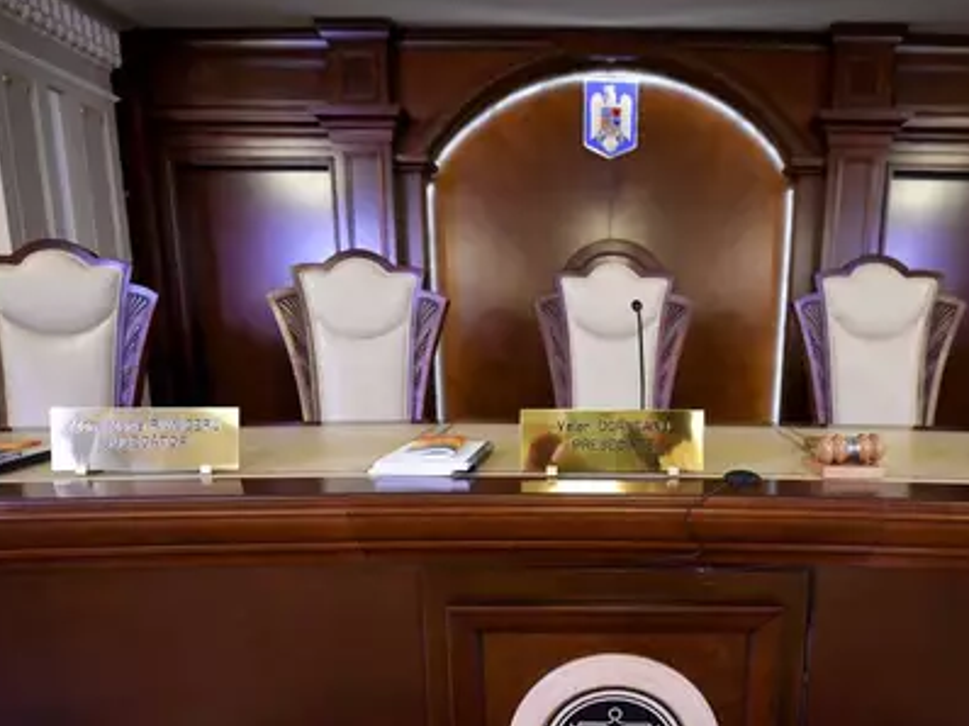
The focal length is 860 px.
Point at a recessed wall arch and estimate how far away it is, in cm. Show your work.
Position in the image: (585, 200)
Endpoints: (424, 215), (790, 244)
Apparent size = √((790 − 424)² + (244 − 215)²) = 367 px
Physical size ≈ 165.8 cm
Depth = focal length × physical size / apparent size = 860 × 165.8 / 367 = 388.5 cm
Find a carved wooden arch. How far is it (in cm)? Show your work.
Position in the image: (639, 64)
Endpoints: (415, 132), (819, 147)
Apparent size = √((819 − 415)² + (147 − 132)²) = 404 px
Physical size ≈ 175.8 cm
Depth = focal length × physical size / apparent size = 860 × 175.8 / 404 = 374.2 cm
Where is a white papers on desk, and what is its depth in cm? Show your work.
Position in the image: (432, 459)
Endpoints: (371, 468), (490, 451)
Apparent size = √((490 − 371)² + (468 − 451)²) = 120 px
Physical size ≈ 20.5 cm
Depth = focal length × physical size / apparent size = 860 × 20.5 / 120 = 146.9 cm
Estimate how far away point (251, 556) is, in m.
1.326
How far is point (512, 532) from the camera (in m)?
1.322
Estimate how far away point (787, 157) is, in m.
3.801
